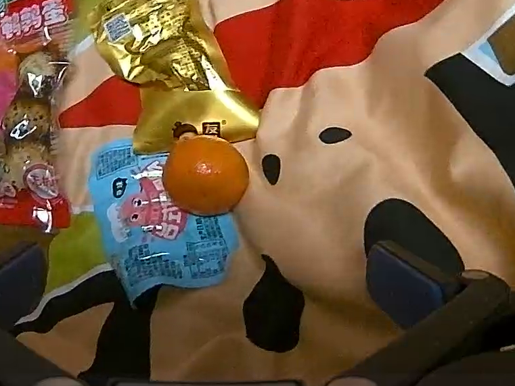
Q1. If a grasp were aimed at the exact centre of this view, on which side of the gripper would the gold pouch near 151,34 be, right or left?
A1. Left.

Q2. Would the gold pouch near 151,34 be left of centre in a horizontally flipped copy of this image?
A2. No.

